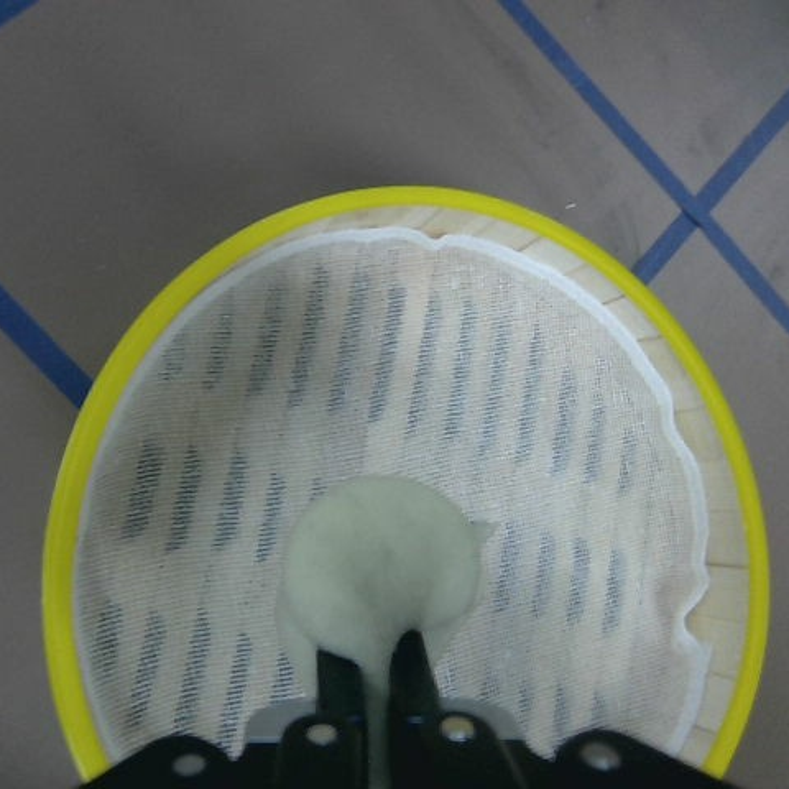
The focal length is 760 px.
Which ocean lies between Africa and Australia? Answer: The Indian Ocean lies between Africa and Australia.
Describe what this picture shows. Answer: A dark gripper holds a soft, pale, rounded object above a round yellow-rimmed container with whitish mesh fabric inside, on a grey-brown surface marked with blue tape.
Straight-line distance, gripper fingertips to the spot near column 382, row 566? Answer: 25 mm, roughly.
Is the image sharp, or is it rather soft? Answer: Rather soft and slightly grainy
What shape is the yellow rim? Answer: The yellow rim is round.
